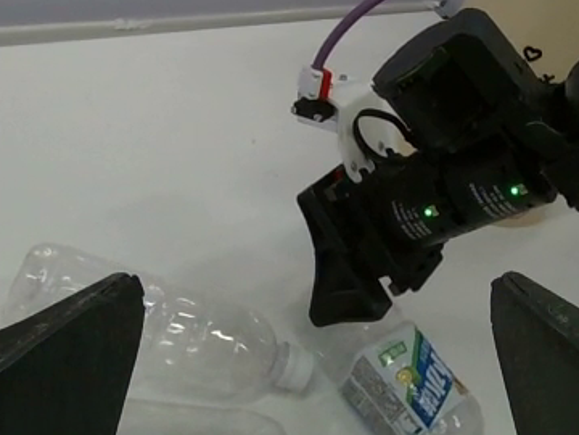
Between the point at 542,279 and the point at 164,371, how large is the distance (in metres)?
0.396

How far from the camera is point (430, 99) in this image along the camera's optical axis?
329 mm

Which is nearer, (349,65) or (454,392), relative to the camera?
(454,392)

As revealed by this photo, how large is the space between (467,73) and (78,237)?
33.9 cm

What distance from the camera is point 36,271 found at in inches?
16.52

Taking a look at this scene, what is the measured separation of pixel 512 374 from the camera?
0.131 meters

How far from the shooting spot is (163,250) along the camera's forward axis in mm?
531

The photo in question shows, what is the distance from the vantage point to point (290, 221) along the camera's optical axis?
593mm

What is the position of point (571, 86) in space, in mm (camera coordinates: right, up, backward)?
(155, 72, -332)

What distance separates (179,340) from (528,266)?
37.6 cm

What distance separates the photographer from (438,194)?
37.4 centimetres

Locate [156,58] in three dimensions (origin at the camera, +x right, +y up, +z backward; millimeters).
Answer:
(-144, 173, -698)

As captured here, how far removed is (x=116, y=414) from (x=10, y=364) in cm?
4.7

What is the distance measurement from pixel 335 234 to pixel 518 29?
27.8cm

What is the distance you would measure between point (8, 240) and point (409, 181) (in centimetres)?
31.2

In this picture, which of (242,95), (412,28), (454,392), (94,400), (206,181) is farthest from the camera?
(412,28)

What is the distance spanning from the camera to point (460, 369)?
53.3 centimetres

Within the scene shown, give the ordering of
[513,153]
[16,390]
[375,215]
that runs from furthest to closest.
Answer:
[375,215] → [513,153] → [16,390]

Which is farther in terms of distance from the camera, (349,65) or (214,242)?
(349,65)

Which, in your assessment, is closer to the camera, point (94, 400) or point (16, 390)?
point (16, 390)

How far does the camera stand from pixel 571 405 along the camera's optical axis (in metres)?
0.097

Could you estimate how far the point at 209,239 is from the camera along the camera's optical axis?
0.553m

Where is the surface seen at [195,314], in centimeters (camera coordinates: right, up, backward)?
(-6.8, -7.1, -46.8)
